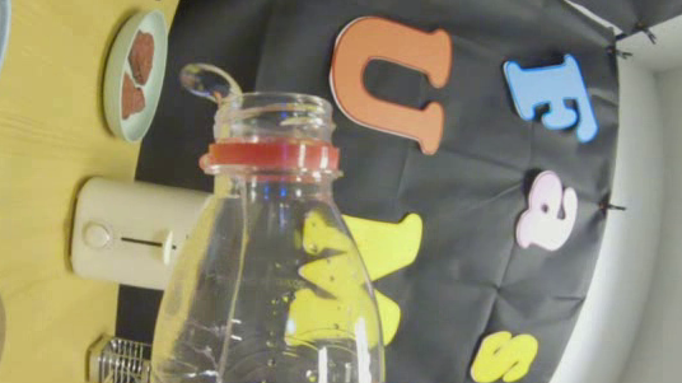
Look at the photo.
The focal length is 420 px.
1. Which is farther away in this picture, pixel (560, 281) or pixel (353, 111)?
pixel (560, 281)
2. Which is farther away in this picture, pixel (73, 33) or pixel (346, 284)?
pixel (73, 33)
3. Which is farther away in this picture, pixel (411, 261) or pixel (202, 381)?
pixel (411, 261)
